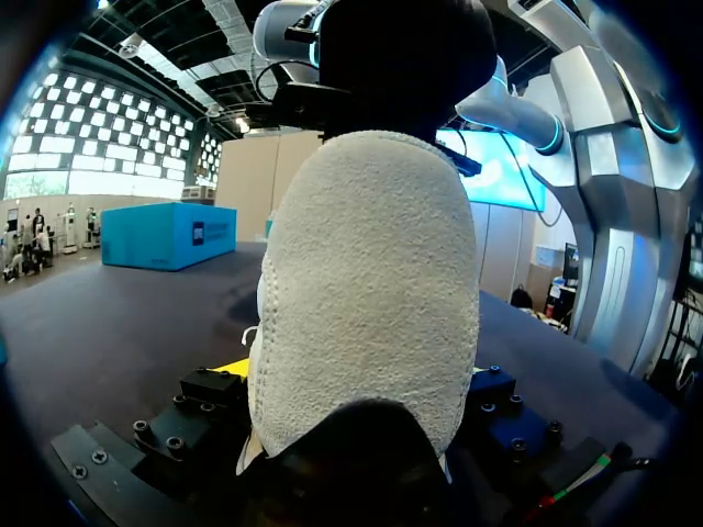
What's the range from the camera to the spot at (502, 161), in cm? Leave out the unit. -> 140
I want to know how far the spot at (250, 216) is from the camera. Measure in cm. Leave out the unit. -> 240
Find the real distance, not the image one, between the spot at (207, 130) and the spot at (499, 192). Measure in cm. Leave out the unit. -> 700
